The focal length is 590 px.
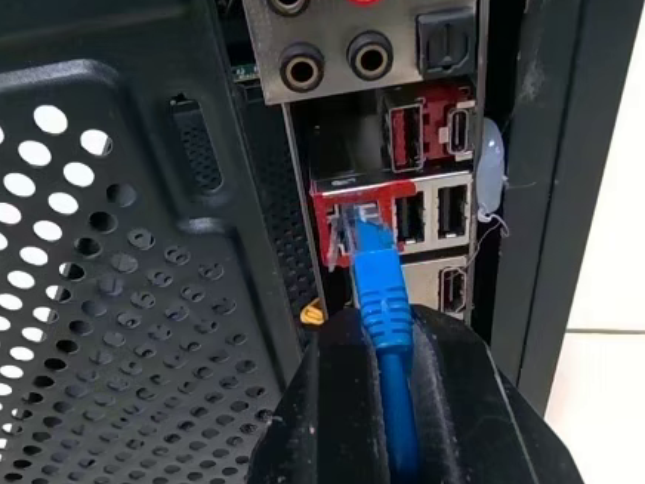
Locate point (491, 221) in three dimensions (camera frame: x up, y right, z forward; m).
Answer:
(0.004, 0.036, 0.124)

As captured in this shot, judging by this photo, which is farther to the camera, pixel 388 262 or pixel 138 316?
pixel 138 316

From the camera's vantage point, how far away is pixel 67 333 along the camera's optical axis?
0.414 ft

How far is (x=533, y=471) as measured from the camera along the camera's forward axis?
60 mm

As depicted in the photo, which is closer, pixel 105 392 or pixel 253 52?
pixel 253 52

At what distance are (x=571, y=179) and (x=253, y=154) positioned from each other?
6.3cm

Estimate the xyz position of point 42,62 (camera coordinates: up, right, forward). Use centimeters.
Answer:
(2.7, -4.3, 9.0)

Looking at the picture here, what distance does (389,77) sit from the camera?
0.337ft

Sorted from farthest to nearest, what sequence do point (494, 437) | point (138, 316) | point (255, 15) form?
point (138, 316) > point (255, 15) > point (494, 437)

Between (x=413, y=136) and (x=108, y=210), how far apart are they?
2.30 inches

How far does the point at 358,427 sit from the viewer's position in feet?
0.207

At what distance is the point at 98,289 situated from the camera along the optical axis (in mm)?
119

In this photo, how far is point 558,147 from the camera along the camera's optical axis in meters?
0.112

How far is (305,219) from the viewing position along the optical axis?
11.7cm

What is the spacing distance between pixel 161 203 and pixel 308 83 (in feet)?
0.114

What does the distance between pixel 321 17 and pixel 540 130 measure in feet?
0.151

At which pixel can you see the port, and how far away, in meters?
(346, 222), 0.116 meters

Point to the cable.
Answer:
(379, 307)

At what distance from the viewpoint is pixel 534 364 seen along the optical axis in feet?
0.501
